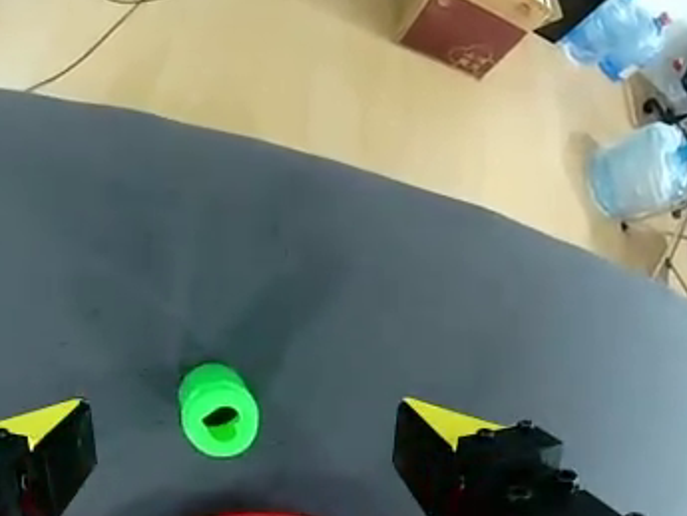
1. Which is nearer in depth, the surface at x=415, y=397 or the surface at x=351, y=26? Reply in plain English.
The surface at x=415, y=397 is closest.
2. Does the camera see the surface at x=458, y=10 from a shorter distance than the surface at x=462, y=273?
no
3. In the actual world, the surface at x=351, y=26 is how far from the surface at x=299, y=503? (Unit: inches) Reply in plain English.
My estimate is 49.6in.
